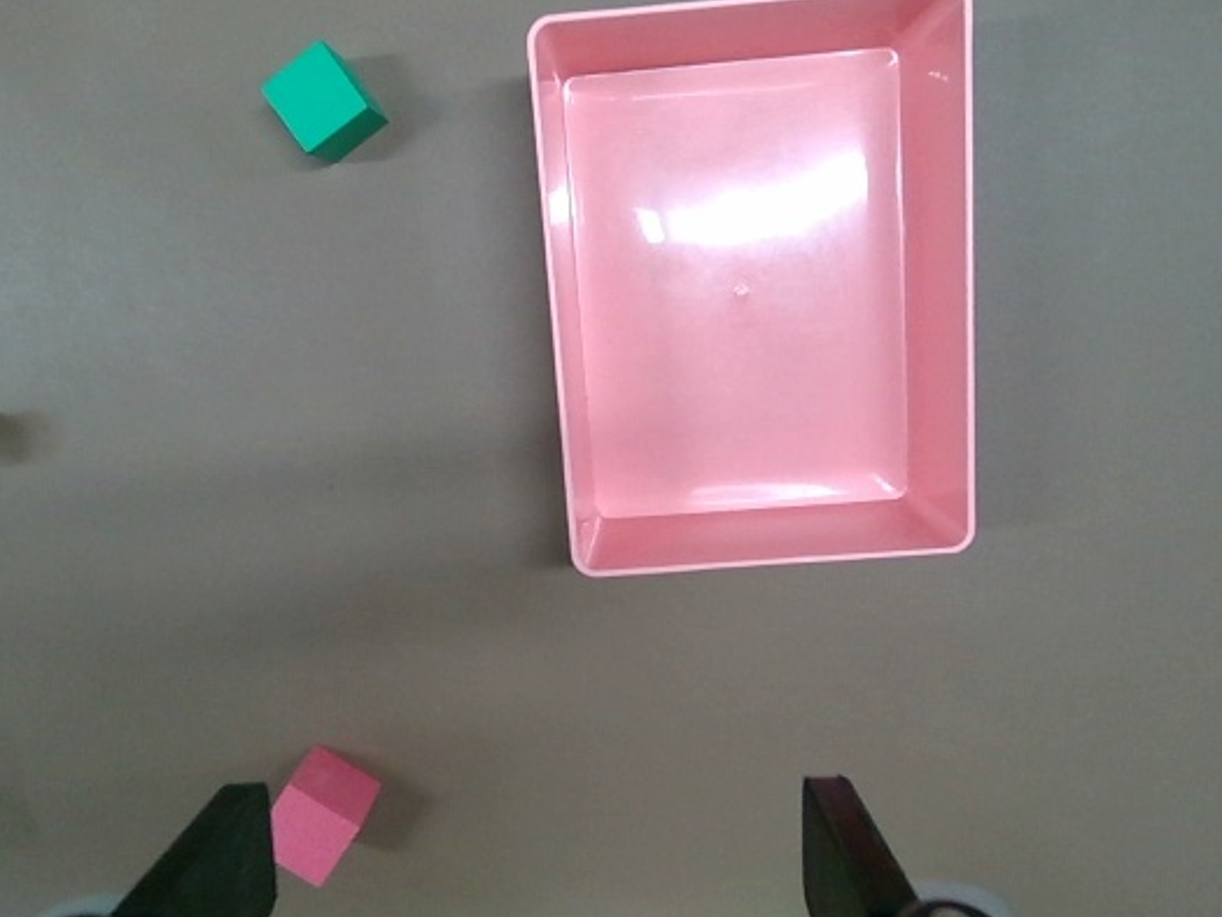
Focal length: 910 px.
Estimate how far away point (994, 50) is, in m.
0.569
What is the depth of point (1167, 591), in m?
0.631
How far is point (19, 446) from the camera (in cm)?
65.4
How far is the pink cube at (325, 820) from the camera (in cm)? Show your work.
Real size ≈ 5.9 cm
Endpoints: (283, 793), (353, 839)
Size in the image = sqrt((353 - 283)^2 + (839 - 793)^2) = 84 px
Distance = focal length * real size / size in the image = 910 * 5.9 / 84 = 63.9 cm
